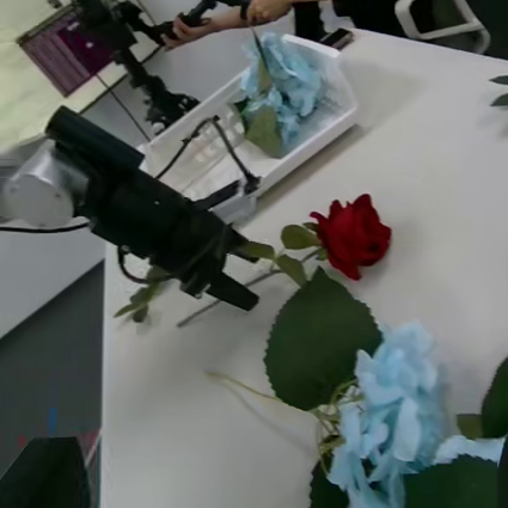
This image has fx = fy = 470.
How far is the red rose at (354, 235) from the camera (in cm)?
53.5
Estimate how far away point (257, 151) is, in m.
0.865
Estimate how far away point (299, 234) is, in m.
0.521
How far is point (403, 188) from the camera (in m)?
0.591
